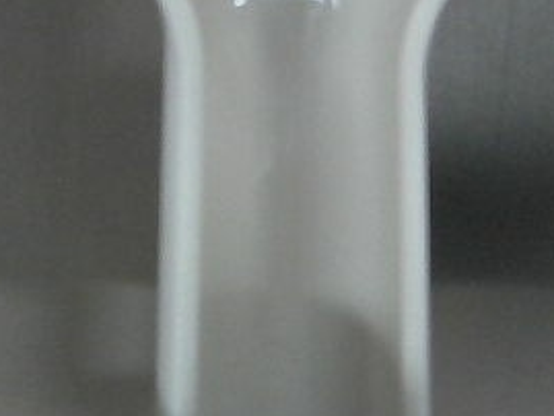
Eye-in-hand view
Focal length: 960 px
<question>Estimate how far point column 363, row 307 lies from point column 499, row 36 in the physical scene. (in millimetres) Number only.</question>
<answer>82</answer>
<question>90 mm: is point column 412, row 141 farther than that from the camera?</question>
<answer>Yep</answer>
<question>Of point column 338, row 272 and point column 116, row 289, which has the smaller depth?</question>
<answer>point column 338, row 272</answer>
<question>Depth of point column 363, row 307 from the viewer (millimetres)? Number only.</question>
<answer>133</answer>
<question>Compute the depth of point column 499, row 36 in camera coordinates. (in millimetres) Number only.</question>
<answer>192</answer>
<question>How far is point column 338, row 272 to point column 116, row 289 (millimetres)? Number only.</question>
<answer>74</answer>
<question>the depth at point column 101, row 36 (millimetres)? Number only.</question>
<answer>181</answer>
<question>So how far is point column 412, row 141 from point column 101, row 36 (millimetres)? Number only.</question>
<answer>73</answer>
